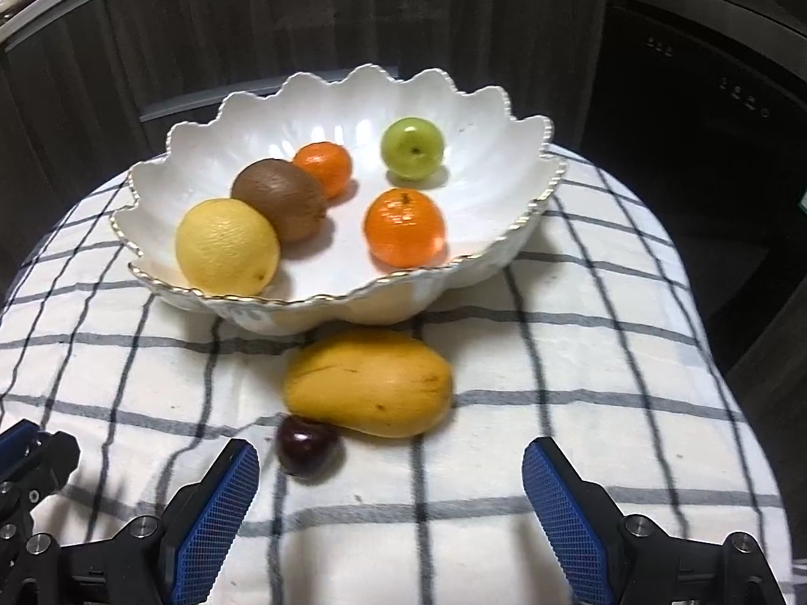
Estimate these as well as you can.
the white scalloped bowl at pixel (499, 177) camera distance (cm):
26.2
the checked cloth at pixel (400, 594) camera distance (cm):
13.8
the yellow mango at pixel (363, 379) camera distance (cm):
16.5
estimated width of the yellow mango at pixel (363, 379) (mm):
46
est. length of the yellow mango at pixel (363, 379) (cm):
7.4
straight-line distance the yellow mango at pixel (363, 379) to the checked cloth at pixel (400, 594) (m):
0.090
